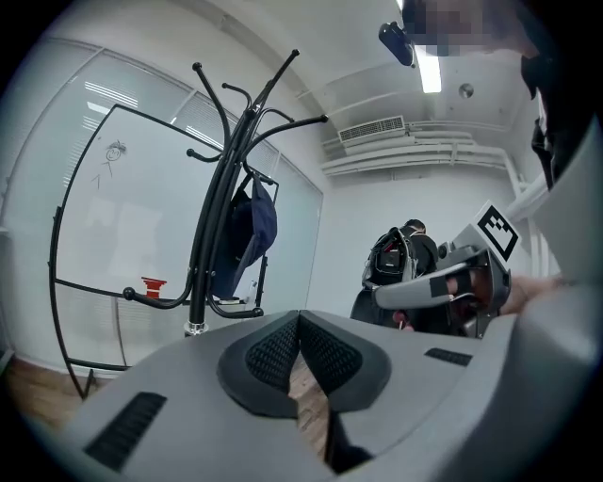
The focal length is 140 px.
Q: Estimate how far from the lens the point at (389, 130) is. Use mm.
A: Roughly 1352 mm.
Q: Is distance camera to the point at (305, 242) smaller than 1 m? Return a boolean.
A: False
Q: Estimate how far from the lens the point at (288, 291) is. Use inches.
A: Roughly 68.8 in.
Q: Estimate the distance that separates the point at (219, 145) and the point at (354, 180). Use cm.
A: Roughly 208.2 cm.
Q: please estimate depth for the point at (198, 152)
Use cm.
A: Roughly 60.2 cm.
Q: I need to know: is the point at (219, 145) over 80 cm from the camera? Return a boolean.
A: True
